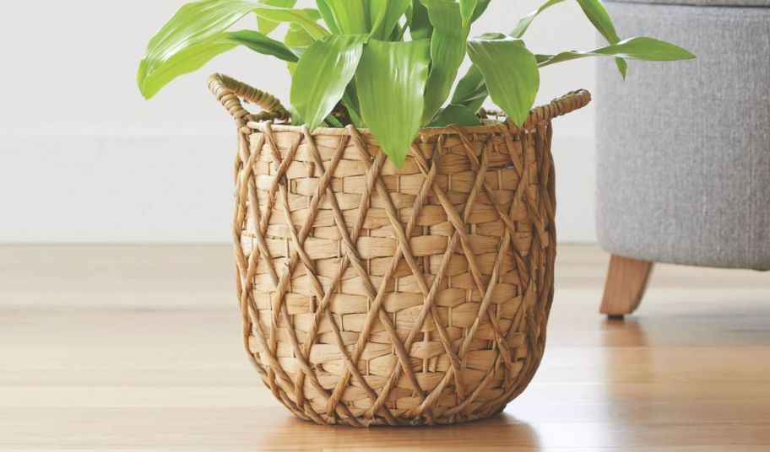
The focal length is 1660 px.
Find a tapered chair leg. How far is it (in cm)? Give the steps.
Pixel: (625, 286)
Edges: (610, 318), (635, 259)
Apparent size = √((635 - 610)² + (318 - 259)²) = 64 px
Physical size ≈ 7.7 cm
Depth = focal length × physical size / apparent size = 1660 × 7.7 / 64 = 199.7 cm
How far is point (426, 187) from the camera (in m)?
1.440
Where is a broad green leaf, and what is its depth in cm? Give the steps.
Pixel: (625, 51)
Edges: (537, 56), (694, 55)
Apparent size = √((694 - 537)² + (56 - 55)²) = 157 px
Physical size ≈ 14.1 cm
Depth = focal length × physical size / apparent size = 1660 × 14.1 / 157 = 149.1 cm
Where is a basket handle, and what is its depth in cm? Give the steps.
Pixel: (549, 108)
Edges: (482, 117), (590, 99)
Apparent size = √((590 - 482)² + (117 - 99)²) = 109 px
Physical size ≈ 10.0 cm
Depth = focal length × physical size / apparent size = 1660 × 10.0 / 109 = 152.3 cm
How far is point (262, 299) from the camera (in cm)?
151.1
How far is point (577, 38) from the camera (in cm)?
264.1
